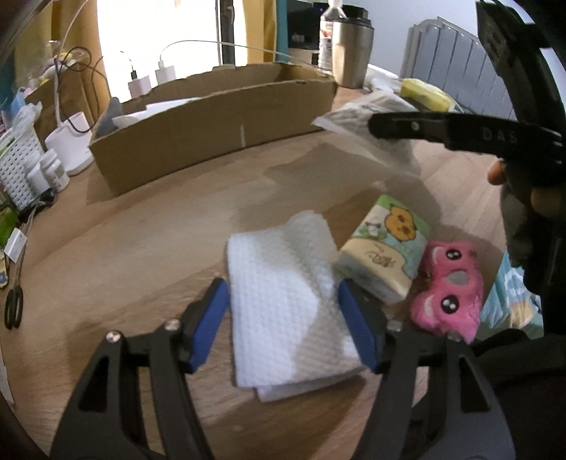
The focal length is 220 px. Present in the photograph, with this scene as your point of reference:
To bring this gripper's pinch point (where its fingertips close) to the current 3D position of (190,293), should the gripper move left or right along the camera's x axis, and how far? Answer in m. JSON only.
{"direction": "left", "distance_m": 0.056}

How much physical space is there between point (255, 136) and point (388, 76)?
44.7 centimetres

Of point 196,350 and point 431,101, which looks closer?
point 196,350

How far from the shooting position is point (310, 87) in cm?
18.2

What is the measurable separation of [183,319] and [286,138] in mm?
210

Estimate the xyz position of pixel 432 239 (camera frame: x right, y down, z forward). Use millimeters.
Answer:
(125, 9, 150)

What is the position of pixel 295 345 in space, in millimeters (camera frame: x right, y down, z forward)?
(7, 59, 99)

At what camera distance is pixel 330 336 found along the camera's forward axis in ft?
0.327

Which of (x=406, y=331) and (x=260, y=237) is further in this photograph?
(x=260, y=237)

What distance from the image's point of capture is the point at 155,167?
0.177 m

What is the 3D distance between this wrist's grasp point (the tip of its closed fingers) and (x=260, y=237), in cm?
3.5

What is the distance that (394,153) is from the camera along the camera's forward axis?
0.427 feet

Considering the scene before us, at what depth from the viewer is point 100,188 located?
184 mm

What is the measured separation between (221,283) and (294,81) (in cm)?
18.2

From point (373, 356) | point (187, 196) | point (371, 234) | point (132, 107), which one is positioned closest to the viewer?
point (373, 356)

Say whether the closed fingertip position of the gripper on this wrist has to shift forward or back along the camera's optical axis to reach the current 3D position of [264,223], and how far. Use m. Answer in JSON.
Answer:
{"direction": "forward", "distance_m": 0.027}

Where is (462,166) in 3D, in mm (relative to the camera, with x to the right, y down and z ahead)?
(261, -90, 222)

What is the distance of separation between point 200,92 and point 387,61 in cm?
212.1

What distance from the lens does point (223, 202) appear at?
0.555ft

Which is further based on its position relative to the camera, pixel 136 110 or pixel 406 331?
pixel 136 110

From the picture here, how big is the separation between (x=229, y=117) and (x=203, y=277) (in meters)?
0.139

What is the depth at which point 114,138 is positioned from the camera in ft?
0.418

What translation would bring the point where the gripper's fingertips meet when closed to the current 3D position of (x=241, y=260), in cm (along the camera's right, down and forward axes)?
(-2.5, -1.6, 0.2)

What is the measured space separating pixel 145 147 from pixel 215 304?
0.150 metres

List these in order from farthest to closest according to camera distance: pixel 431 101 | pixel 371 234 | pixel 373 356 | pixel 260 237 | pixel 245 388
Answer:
pixel 431 101, pixel 260 237, pixel 371 234, pixel 245 388, pixel 373 356

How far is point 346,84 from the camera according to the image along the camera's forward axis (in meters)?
0.370

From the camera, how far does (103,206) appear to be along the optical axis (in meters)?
0.167
